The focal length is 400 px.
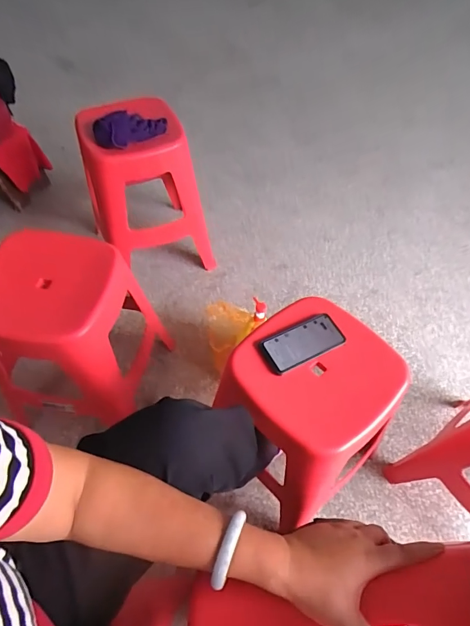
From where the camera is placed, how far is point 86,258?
0.895 metres

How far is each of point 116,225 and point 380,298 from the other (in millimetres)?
934

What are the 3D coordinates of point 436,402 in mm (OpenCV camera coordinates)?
(611, 276, 1182)

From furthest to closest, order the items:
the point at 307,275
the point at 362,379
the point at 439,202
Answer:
the point at 439,202 > the point at 307,275 > the point at 362,379

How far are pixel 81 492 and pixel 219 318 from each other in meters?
0.853

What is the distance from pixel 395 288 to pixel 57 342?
1144mm

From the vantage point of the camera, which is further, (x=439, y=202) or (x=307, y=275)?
(x=439, y=202)

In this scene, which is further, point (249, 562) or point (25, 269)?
point (25, 269)

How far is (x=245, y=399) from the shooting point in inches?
29.16

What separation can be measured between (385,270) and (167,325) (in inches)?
31.67

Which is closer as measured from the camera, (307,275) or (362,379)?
(362,379)

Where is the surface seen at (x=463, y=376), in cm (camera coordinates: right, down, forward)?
(72.0, 20.4, 123.7)

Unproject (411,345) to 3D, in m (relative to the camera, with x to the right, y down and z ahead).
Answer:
(0.585, 0.111, 1.315)

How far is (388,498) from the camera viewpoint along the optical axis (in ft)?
3.375

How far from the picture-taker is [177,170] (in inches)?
47.90

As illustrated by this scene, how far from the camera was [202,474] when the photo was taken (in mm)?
459

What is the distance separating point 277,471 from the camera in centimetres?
108.0

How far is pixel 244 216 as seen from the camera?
5.486 ft

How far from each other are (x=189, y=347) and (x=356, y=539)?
0.951 meters

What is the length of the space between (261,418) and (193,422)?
295 millimetres

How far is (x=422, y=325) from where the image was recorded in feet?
4.504

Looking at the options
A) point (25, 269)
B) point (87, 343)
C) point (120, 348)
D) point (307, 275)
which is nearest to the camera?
point (87, 343)

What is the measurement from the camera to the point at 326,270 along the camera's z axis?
1496 mm
